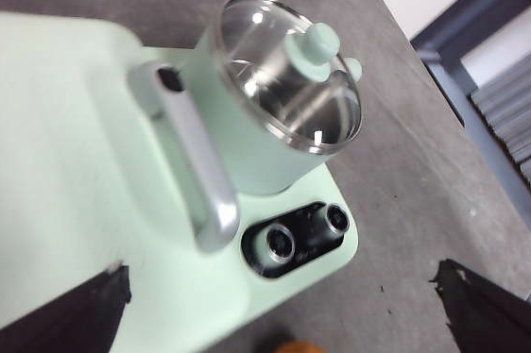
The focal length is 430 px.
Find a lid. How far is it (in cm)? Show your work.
Pixel: (282, 63)
Edge pixels: (225, 4), (355, 135)
Size in pixels = √((355 - 225)² + (135 - 4)²) = 185 px
True size ≈ 15.7 cm
Distance = focal length · true size / size in pixels = 430 · 15.7 / 185 = 36.5 cm
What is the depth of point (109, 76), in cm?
32.0
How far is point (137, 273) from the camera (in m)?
0.263
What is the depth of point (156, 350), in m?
0.249
